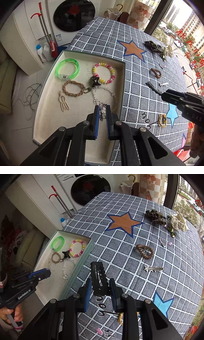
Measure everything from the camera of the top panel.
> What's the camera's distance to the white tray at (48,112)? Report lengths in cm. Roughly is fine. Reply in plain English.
Looking through the camera, the white tray at (48,112) is about 17 centimeters away.
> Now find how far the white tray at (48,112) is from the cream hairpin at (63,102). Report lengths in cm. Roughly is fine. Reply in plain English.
A straight line from the cream hairpin at (63,102) to the white tray at (48,112) would be 6 centimeters long.
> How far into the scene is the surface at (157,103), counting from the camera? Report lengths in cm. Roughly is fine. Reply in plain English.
The surface at (157,103) appears at a camera distance of 23 centimeters.
